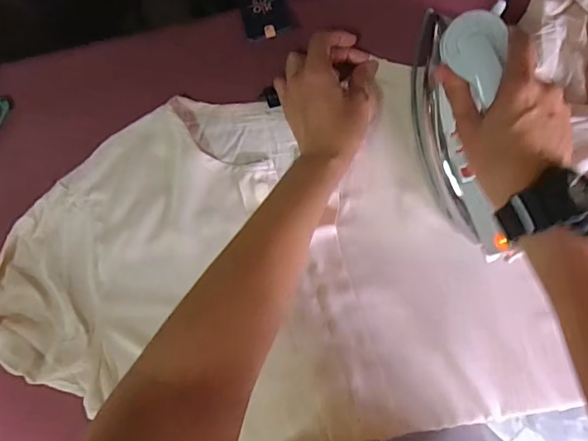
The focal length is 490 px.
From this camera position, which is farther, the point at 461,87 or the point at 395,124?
the point at 395,124

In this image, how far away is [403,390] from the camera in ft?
1.664

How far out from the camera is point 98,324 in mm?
532

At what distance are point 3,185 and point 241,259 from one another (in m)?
0.337

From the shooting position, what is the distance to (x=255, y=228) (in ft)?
1.256

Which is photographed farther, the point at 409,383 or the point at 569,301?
the point at 409,383

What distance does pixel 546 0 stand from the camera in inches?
17.10

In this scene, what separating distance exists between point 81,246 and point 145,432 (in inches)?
11.63

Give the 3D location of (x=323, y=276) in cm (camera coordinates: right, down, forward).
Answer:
(3.1, 5.6, 49.9)

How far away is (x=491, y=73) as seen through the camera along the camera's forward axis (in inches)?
14.01

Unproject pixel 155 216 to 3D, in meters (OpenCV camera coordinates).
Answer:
(-0.145, -0.005, 0.519)

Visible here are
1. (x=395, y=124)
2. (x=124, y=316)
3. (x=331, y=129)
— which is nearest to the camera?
(x=331, y=129)

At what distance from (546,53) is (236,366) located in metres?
0.390

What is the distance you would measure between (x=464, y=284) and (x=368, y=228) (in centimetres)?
11.0

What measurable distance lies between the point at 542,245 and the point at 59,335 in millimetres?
472

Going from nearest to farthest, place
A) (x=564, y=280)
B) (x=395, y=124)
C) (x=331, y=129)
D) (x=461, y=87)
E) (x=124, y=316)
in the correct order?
(x=564, y=280) < (x=461, y=87) < (x=331, y=129) < (x=395, y=124) < (x=124, y=316)

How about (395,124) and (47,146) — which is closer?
(395,124)

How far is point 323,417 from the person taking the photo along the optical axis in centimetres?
52.0

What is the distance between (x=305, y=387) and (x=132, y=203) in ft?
0.861

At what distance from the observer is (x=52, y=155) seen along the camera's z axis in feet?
1.805

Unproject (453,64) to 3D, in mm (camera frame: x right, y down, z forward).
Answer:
(126, -122, 370)

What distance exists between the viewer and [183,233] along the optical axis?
0.513 m

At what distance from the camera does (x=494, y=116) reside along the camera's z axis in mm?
335
